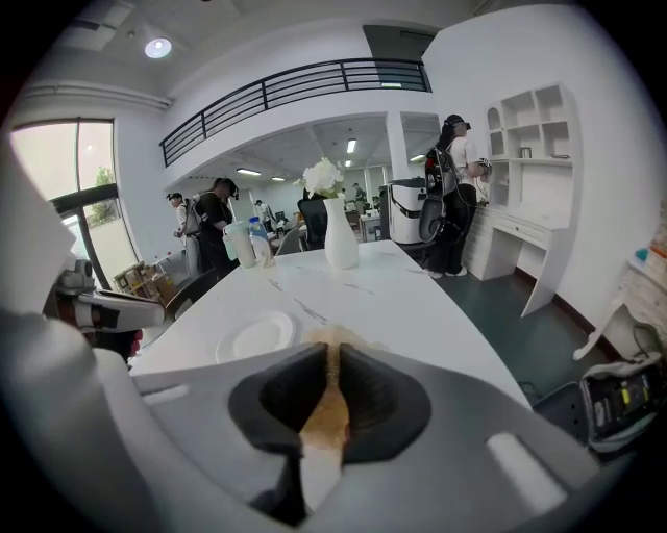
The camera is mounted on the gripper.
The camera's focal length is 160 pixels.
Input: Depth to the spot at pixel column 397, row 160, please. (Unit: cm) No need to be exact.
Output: Maybe 240 centimeters.
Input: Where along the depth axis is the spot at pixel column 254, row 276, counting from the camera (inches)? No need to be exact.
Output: I'd say 21 inches.
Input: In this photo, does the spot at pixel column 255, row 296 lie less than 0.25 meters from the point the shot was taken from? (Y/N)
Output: N
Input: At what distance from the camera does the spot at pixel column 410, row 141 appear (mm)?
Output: I'd say 3387 millimeters.
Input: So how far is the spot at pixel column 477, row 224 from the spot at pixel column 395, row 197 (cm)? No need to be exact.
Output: I get 105 centimeters.
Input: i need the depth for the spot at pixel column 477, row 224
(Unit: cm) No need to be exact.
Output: About 131 centimeters from the camera.
